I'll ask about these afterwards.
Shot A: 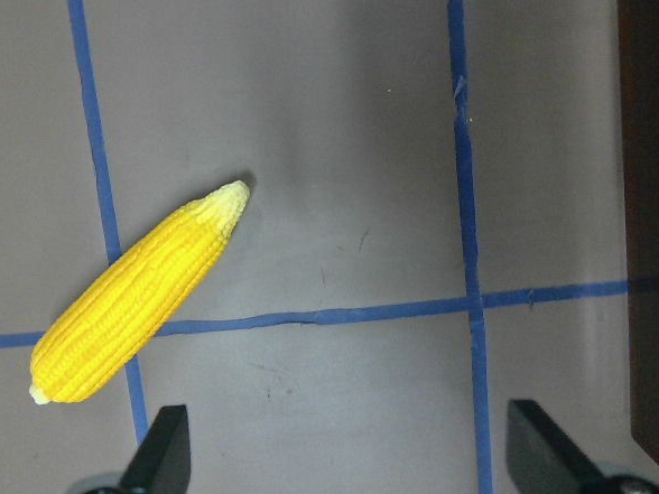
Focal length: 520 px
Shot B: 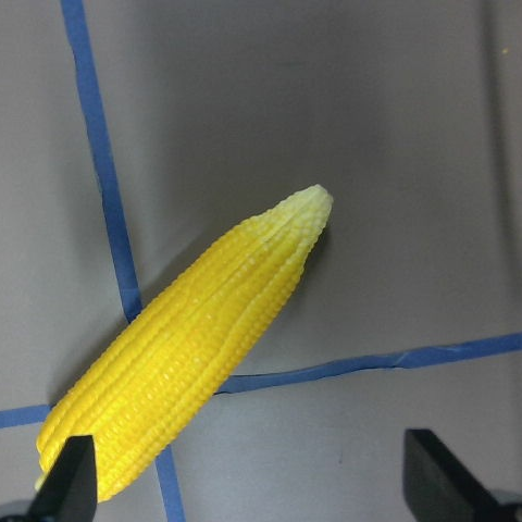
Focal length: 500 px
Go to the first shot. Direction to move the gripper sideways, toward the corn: left.
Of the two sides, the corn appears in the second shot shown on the left.
